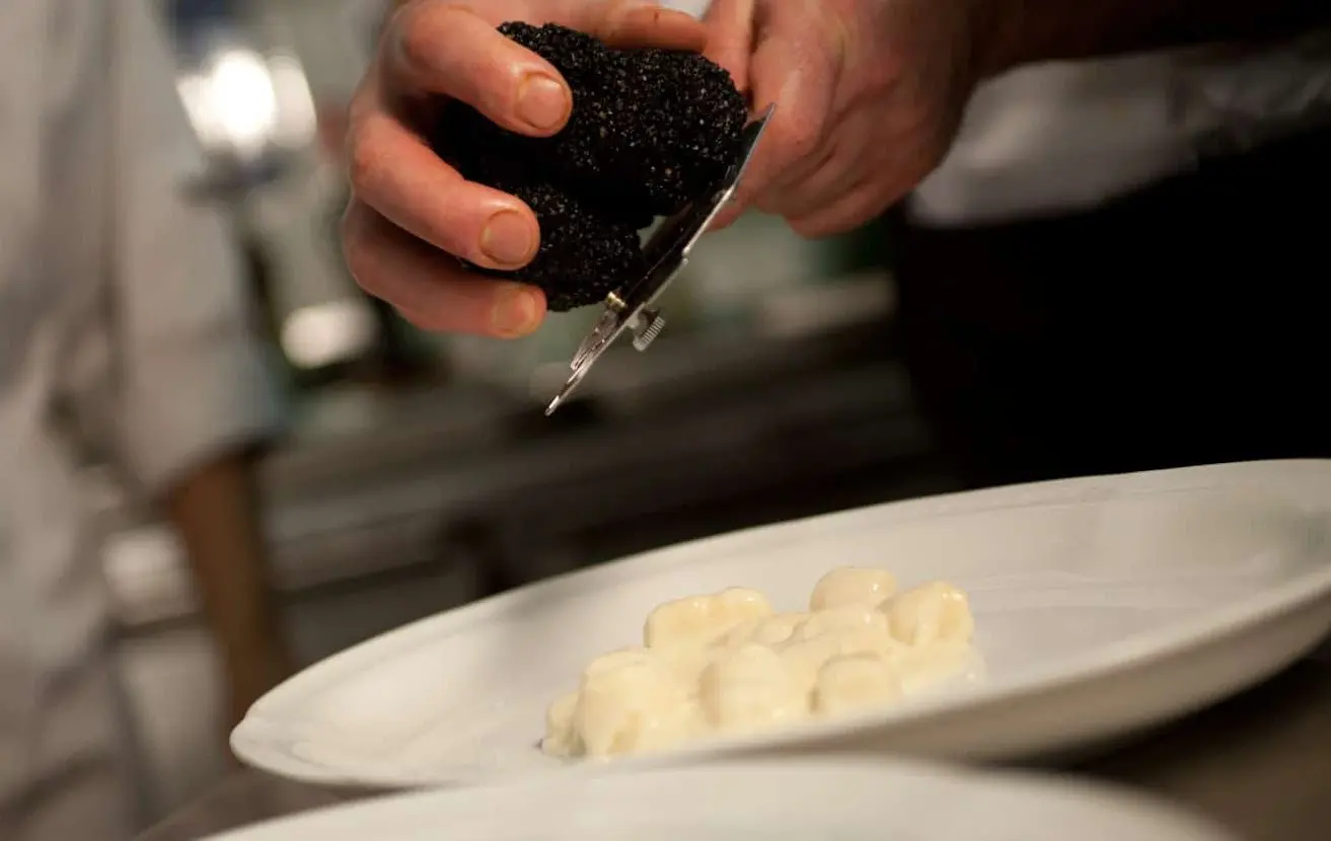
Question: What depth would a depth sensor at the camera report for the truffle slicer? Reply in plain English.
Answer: That's 51.9 cm.

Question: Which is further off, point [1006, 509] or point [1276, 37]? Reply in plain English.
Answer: Looks like point [1276, 37].

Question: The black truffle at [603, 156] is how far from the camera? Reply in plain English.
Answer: It's about 52.8 cm away.

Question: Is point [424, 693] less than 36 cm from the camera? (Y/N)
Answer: N.

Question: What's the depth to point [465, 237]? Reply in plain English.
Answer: That's 52.4 cm.

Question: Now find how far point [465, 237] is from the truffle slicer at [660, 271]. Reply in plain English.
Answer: Around 4.8 cm.

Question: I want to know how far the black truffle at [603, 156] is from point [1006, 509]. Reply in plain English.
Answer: Best guess: 12.9 cm.

